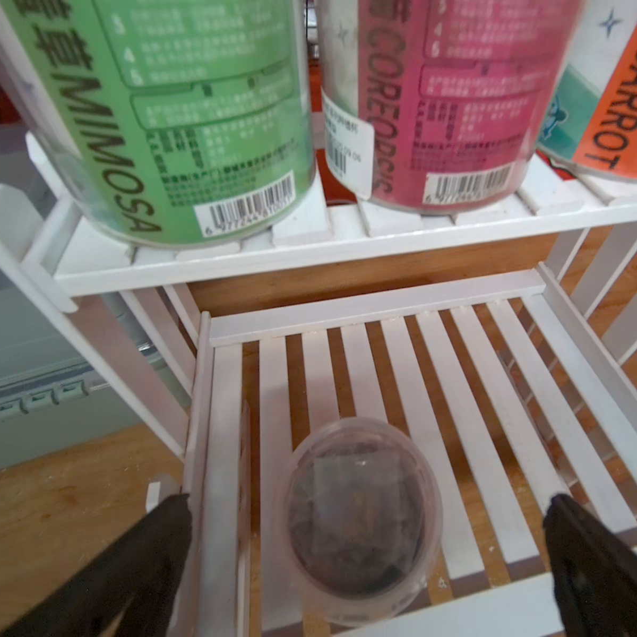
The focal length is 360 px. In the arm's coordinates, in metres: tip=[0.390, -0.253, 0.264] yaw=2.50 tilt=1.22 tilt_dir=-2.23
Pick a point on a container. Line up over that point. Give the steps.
Container: pixel (440, 76)
Where the gripper would land: (355, 583)
Error right in the image ~ 0.019 m
Error up in the image ~ 0.079 m
Image right, in the arm's axes = (cos(yaw), sin(yaw)) = (cos(2.50), sin(2.50)) = (-0.801, 0.598)
Image up, in the arm's axes = (-sin(yaw), cos(yaw)) = (-0.598, -0.801)
Move = error right * image right + error up * image up = 0.019 * (-0.801, 0.598) + 0.079 * (-0.598, -0.801) = (-0.062, -0.052) m
Target = tip + move = (0.390, -0.253) + (-0.062, -0.052) = (0.328, -0.305) m
Distance to move = sqrt((-0.062)**2 + (-0.052)**2) = 0.081 m
Already lined up (within 0.02 m)? 0.081 >= 0.02, so no
